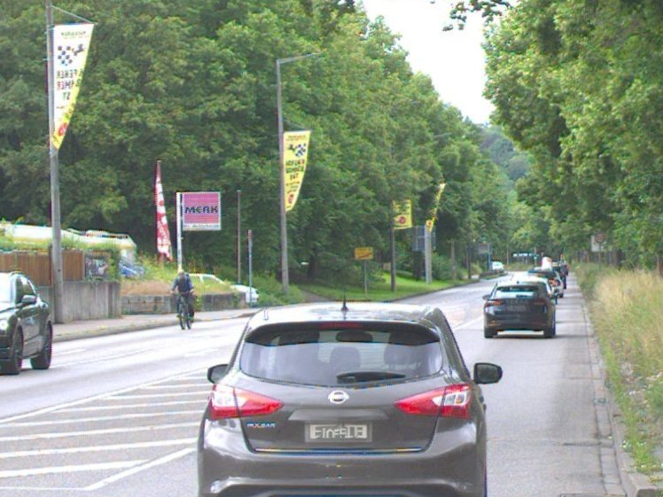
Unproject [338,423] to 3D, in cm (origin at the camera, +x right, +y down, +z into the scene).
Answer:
(4, 99, 1739)

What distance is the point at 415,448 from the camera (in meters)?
17.4

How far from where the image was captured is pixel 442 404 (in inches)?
689

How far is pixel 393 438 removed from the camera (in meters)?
17.3

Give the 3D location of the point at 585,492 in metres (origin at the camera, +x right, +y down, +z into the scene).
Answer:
(2.06, 1.96, 24.55)

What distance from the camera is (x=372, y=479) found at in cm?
1728

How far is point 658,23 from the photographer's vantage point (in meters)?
49.9

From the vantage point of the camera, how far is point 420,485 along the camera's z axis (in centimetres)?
1730

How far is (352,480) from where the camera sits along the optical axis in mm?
17297

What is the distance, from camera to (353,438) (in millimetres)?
17378

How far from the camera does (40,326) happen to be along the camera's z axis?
5155 cm
